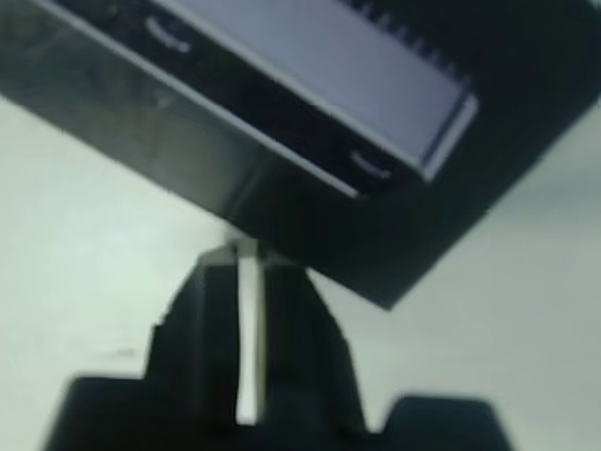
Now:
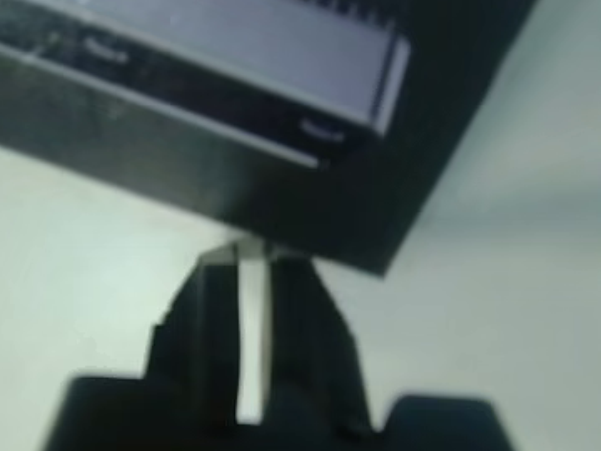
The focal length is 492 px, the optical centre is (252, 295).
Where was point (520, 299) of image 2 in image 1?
[569, 285]
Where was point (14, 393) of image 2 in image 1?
[38, 367]
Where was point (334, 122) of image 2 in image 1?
moved
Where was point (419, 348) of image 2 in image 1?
[461, 330]
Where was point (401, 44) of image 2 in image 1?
moved
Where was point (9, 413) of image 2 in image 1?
[31, 387]
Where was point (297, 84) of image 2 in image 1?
moved
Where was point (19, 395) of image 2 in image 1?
[43, 369]
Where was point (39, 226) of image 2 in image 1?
[75, 197]
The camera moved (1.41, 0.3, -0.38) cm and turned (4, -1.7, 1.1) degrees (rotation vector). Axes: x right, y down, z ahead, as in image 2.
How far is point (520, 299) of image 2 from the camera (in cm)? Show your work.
In image 1: (569, 285)
Lens distortion: small
Corrected for the turn = (569, 285) rotated by (-4, 1.7, -1.1) degrees = (590, 313)
Shift in x = 590 − 520 = 70 px
Pixels from centre = 590 − 252 = 338 px
Depth = (focal length × move right − pixels from centre × move ahead) / shift = (492 × 1.41 − 338 × (-0.38)) / 70 = (693.72 − (-128.44)) / 70 = 822.16 / 70 = 11.7 cm
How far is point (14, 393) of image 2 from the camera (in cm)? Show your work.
In image 1: (38, 367)
Lens distortion: small
Corrected for the turn = (38, 367) rotated by (-4, 1.7, -1.1) degrees = (54, 405)
Shift in x = 54 − 14 = 40 px
Pixels from centre = 54 − 252 = -198 px
Depth = (focal length × move right − pixels from centre × move ahead) / shift = (492 × 1.41 − (-198) × (-0.38)) / 40 = (693.72 − 75.24) / 40 = 618.48 / 40 = 15.5 cm
